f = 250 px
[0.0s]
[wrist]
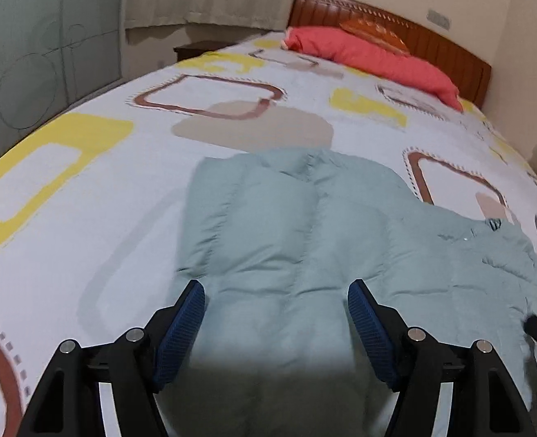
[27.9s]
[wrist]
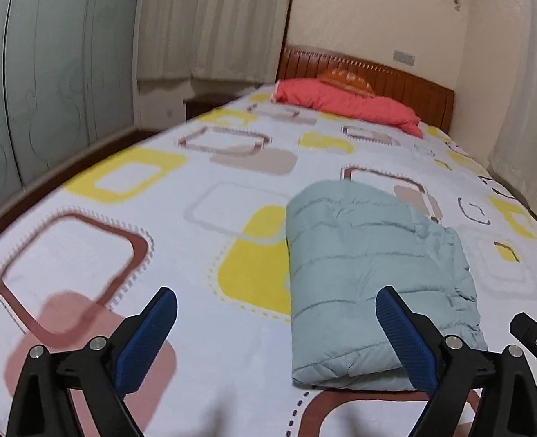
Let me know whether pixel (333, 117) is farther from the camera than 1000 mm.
Yes
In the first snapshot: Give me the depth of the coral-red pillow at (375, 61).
About 885 mm
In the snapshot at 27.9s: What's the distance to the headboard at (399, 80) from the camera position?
About 1448 mm
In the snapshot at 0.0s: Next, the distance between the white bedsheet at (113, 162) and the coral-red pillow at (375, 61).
About 1114 mm
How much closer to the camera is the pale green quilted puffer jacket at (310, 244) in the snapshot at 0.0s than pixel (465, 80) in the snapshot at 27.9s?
1023 mm
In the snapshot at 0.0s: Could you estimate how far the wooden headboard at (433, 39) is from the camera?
About 1000 mm
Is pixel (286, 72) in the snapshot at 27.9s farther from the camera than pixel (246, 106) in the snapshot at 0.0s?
Yes
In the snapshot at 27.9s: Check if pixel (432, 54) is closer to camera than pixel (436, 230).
No
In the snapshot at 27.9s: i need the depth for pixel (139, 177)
About 470 mm
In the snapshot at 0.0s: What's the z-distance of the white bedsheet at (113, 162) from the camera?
About 222 mm
